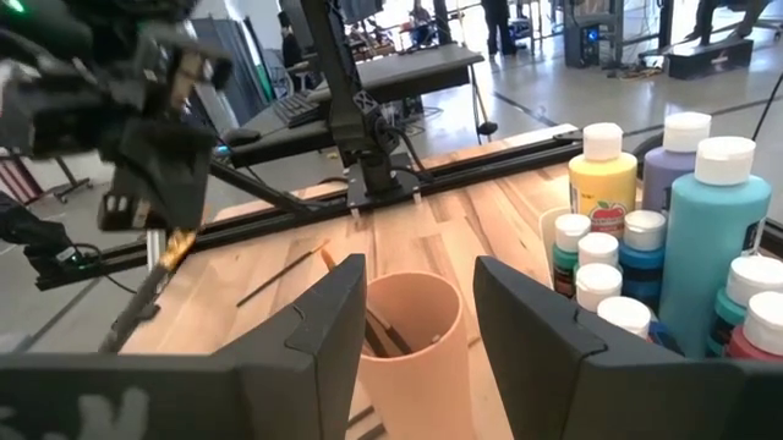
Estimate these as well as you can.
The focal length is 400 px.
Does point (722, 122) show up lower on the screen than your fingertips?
No.
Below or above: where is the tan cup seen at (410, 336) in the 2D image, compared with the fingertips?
Below.
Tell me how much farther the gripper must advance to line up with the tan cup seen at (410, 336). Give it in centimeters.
Around 13.9 centimeters.
